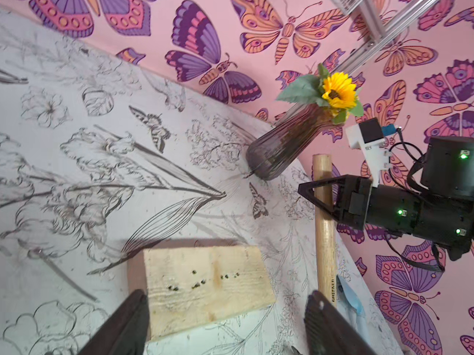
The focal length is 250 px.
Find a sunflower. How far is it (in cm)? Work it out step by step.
Location: (339, 87)
Opposite edges: (339, 72), (339, 108)
Size in pixels = 108 - 72 = 36 px
Actual size ≈ 6.5 cm
Depth = focal length · actual size / size in pixels = 250 · 6.5 / 36 = 45.1 cm
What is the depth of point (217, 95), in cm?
72.5
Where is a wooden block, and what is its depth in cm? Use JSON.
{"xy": [207, 285], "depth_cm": 29.6}
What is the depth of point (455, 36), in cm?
65.8
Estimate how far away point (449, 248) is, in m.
0.31
